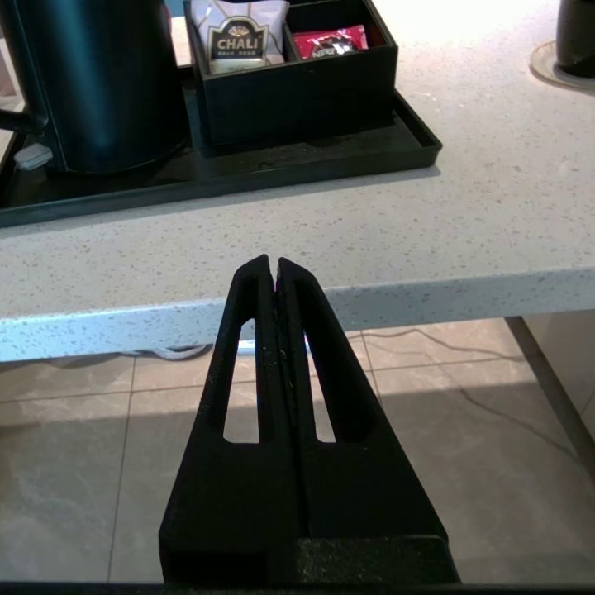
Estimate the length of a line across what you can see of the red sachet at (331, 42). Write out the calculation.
True size ~ 6.2 cm
Endpoints: (298, 46), (366, 38)
Apparent size = sqrt((366 - 298)**2 + (46 - 38)**2) = 68 px
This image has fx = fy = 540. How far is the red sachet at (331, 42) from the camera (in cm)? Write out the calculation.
Depth = focal length * true size / apparent size = 540 * 6.2 / 68 = 49.2 cm
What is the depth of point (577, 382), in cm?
115.5
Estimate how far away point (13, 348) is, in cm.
36.9
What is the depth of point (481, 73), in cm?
54.1
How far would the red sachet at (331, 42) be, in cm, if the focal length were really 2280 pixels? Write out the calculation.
Depth = focal length * true size / apparent size = 2280 * 6.2 / 68 = 207.9 cm
